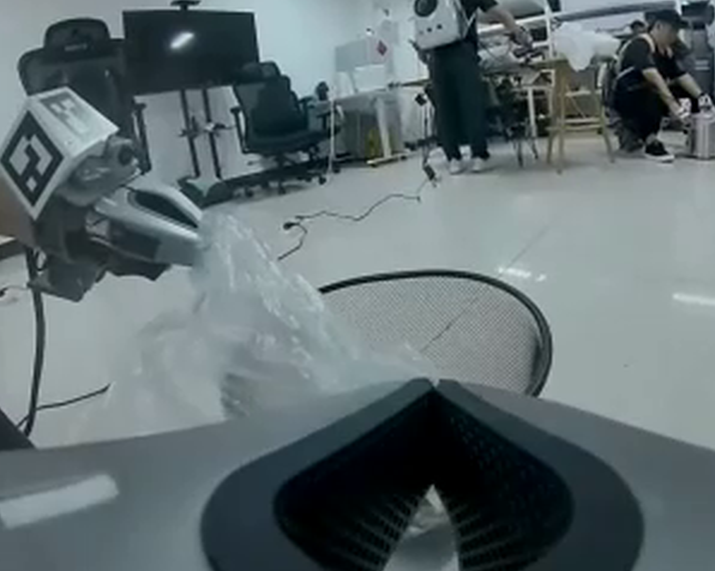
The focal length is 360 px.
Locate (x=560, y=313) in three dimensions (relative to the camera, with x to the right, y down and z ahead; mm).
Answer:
(413, 70, 680)

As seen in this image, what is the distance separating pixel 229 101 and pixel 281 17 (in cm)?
131.1

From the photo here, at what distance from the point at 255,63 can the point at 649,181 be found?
128.78 inches

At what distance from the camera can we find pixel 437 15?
189.8 cm

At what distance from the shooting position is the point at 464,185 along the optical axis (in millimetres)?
1993

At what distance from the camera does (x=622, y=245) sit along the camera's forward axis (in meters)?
0.864

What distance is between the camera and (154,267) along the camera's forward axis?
335mm

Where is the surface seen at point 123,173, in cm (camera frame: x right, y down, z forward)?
(-21.5, -9.1, 30.3)

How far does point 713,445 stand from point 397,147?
162.90 inches

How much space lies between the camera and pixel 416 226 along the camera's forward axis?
4.733 feet

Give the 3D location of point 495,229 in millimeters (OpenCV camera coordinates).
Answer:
(490, -195, 1221)

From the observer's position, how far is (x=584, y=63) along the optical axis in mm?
1484

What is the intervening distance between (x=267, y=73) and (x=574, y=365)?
344.3 centimetres

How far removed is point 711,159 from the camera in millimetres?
1545

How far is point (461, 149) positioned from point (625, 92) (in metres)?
1.324

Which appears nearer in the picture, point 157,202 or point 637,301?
point 157,202

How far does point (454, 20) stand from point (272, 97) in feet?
6.176

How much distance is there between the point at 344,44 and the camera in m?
4.096

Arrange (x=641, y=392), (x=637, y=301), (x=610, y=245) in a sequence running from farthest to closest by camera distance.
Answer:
(x=610, y=245)
(x=637, y=301)
(x=641, y=392)

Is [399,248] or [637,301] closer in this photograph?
[637,301]

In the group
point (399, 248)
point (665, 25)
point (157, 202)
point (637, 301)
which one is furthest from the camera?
point (665, 25)

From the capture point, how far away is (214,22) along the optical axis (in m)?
2.816

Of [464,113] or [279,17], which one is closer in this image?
[464,113]
